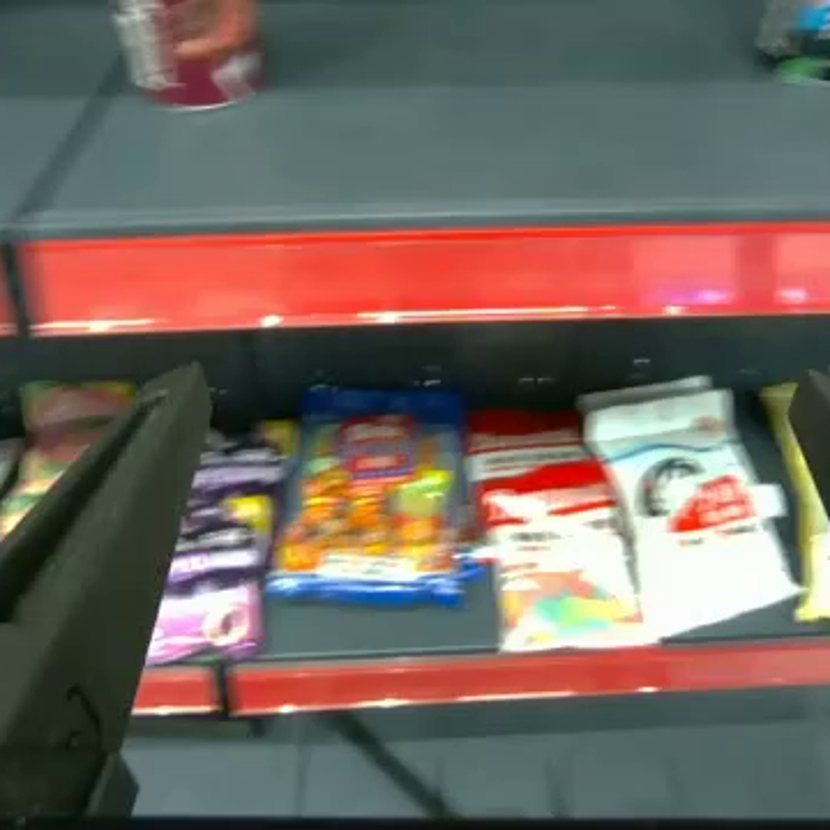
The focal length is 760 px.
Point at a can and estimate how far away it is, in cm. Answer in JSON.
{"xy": [190, 47], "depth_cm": 38.9}
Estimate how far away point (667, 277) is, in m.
0.337
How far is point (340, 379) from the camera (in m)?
0.795
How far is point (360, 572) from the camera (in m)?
0.651
